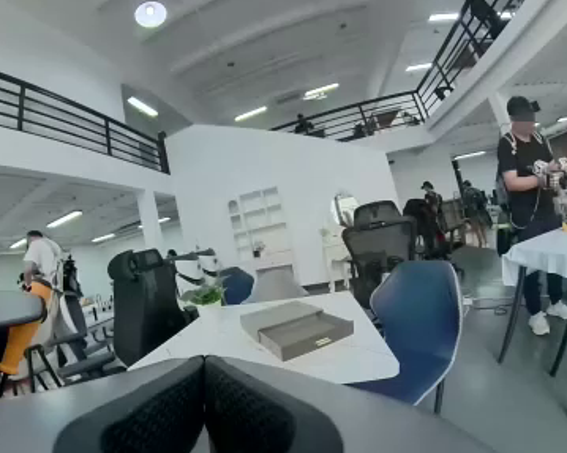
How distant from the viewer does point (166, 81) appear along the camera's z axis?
4989 millimetres

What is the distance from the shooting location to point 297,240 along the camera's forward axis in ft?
13.264

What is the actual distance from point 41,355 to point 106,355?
999 millimetres

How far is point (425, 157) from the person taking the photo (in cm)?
571.2

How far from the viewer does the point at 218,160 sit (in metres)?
4.261

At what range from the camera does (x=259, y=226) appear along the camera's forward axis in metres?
4.113

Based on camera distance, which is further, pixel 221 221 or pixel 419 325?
pixel 221 221

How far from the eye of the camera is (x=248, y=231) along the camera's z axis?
4137mm

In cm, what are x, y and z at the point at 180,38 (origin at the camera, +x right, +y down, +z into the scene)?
(-199.7, -434.0, 432.4)

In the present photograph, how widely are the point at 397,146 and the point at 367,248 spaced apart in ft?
14.205

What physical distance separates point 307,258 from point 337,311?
10.325 feet

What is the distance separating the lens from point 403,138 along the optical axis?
5169 millimetres

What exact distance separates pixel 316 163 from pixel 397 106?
127.81 inches

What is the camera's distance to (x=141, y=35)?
3.747 metres

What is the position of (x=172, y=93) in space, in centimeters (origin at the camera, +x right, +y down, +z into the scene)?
(-259.7, -346.8, 522.5)

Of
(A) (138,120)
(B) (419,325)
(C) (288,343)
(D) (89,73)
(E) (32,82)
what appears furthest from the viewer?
(A) (138,120)

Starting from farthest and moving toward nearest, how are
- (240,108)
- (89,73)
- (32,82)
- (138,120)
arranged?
1. (240,108)
2. (138,120)
3. (89,73)
4. (32,82)

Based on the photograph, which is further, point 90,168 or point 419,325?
point 90,168

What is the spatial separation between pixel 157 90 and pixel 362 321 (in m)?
6.000

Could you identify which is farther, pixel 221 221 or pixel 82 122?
pixel 221 221

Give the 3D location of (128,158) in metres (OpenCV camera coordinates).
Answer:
(-2.738, -1.320, 3.665)

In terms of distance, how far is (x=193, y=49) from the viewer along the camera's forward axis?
4744 millimetres

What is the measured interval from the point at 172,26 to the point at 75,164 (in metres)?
3.980
